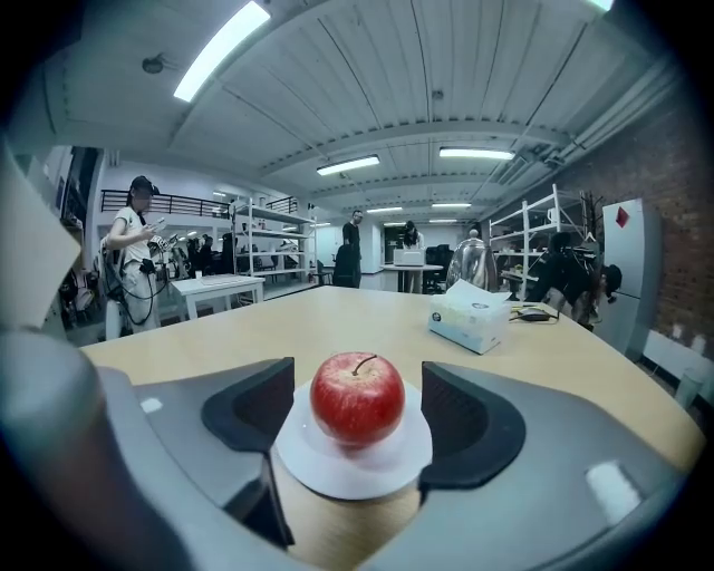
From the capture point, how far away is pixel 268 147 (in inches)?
89.02

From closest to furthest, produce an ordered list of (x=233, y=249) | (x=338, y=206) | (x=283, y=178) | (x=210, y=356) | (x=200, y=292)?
1. (x=210, y=356)
2. (x=200, y=292)
3. (x=233, y=249)
4. (x=283, y=178)
5. (x=338, y=206)

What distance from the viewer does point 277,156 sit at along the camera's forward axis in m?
2.58

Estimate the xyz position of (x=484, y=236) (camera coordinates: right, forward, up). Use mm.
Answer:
(3661, 4122, 1223)

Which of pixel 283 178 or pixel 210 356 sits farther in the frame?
pixel 283 178

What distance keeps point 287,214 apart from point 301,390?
3.70m

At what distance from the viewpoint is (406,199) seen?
4.68 metres

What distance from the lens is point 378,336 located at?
328 mm

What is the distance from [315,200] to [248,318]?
5104 mm

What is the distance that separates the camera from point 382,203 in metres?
4.96

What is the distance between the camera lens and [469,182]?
3.20m

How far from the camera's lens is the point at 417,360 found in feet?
0.79

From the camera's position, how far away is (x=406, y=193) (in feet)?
14.56

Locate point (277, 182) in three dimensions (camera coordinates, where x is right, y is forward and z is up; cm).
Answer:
(-193.9, 351.2, 233.9)

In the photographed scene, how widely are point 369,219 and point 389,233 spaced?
795mm

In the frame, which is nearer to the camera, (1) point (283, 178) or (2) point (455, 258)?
(2) point (455, 258)

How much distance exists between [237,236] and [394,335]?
366.5 centimetres
